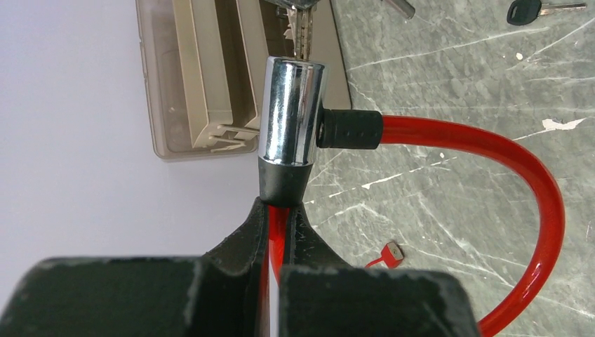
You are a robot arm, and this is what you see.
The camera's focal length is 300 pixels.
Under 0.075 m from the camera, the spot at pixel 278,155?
No
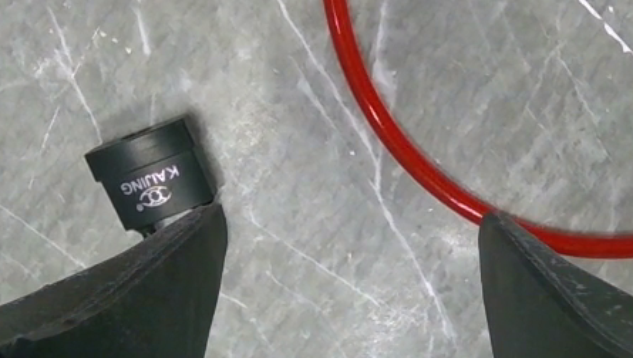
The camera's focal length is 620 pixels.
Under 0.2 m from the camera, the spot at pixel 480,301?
No
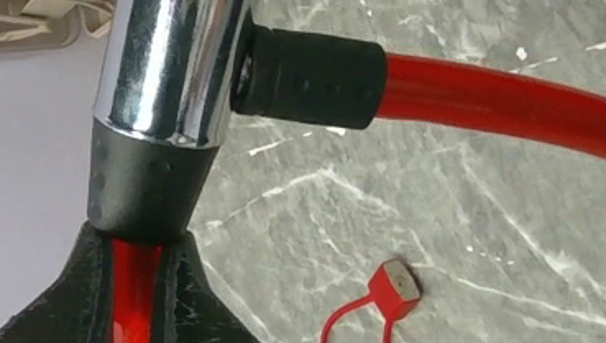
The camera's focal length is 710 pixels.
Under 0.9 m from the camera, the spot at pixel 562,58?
Yes
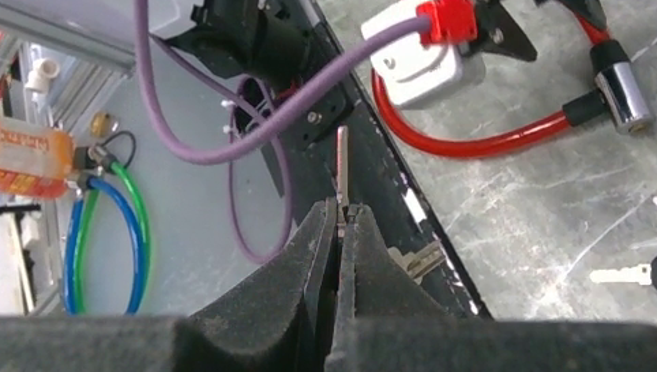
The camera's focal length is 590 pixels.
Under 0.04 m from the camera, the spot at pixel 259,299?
No
